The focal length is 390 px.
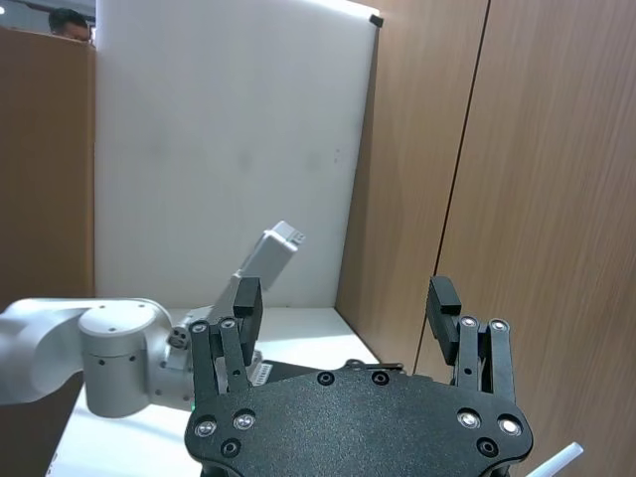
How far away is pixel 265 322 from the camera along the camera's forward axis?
860mm

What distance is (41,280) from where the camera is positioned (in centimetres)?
74.2

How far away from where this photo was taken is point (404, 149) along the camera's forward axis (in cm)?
69.5

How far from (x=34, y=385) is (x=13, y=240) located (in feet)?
1.75

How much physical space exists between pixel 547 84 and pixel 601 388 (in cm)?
31.7

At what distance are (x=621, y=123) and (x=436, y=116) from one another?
0.28m

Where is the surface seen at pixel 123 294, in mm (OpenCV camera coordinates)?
(-420, 121, 830)

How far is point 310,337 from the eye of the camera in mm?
816

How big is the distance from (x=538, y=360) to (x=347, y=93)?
0.63 metres

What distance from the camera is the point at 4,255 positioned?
71.0 cm

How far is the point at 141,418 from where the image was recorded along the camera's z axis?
0.53 metres

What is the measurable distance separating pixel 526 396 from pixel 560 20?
1.358 feet

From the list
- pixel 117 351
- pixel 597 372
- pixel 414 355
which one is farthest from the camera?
pixel 414 355

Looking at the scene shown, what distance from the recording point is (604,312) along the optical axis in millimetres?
362

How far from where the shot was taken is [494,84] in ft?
1.65

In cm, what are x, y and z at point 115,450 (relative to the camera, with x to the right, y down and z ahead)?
(-25.1, 26.1, 47.4)

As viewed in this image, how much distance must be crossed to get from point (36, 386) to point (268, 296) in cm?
62.6

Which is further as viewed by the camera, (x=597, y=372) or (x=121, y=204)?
(x=121, y=204)

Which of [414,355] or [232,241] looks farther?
[232,241]

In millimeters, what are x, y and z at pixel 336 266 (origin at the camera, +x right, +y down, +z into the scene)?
(40, 70, 950)

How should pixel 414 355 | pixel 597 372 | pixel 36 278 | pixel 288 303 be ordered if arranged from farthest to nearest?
pixel 288 303
pixel 36 278
pixel 414 355
pixel 597 372

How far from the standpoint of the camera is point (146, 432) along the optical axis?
506 mm

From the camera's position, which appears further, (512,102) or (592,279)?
(512,102)
